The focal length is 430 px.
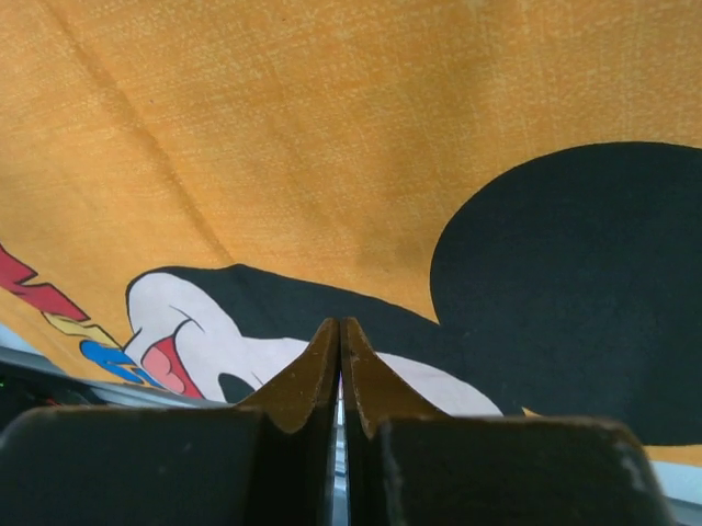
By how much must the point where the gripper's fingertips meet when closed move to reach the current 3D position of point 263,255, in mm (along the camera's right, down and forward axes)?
(-33, -25, 34)

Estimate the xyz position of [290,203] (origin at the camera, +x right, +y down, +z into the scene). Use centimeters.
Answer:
(-2.2, -2.3, 15.6)

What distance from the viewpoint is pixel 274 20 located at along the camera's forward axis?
0.110 m

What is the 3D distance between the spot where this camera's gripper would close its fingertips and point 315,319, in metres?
0.060

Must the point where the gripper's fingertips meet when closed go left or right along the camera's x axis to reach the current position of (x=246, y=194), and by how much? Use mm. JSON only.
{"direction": "left", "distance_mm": 35}

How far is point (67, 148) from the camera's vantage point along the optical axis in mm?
170

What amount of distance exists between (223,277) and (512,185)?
0.136m

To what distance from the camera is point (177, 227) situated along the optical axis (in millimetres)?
186

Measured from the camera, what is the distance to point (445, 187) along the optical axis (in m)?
0.133

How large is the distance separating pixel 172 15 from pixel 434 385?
0.621 ft

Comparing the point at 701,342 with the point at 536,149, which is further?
the point at 701,342

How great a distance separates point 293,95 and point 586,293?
0.117 meters

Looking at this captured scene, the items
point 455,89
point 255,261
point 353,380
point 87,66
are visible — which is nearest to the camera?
point 353,380

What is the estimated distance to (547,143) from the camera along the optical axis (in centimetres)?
11.4

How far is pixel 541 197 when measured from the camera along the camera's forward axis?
127 millimetres

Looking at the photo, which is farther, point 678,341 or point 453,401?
point 453,401

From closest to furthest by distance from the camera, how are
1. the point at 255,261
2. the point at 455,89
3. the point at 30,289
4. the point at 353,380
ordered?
the point at 353,380
the point at 455,89
the point at 255,261
the point at 30,289

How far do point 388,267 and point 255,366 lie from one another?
13.6 cm

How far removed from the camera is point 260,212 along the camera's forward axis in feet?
0.536

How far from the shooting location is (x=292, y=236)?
0.553ft

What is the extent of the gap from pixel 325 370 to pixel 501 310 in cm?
9.5

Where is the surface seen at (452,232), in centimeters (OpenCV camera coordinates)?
(3.4, -1.1, 14.6)

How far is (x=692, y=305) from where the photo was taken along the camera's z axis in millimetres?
138

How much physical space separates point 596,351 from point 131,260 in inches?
8.58

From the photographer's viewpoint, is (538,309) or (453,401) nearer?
(538,309)

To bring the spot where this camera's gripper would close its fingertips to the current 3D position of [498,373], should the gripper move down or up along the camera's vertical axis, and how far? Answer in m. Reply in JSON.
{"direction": "down", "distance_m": 0.029}

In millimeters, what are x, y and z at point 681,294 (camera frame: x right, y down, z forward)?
(106, 9, 136)
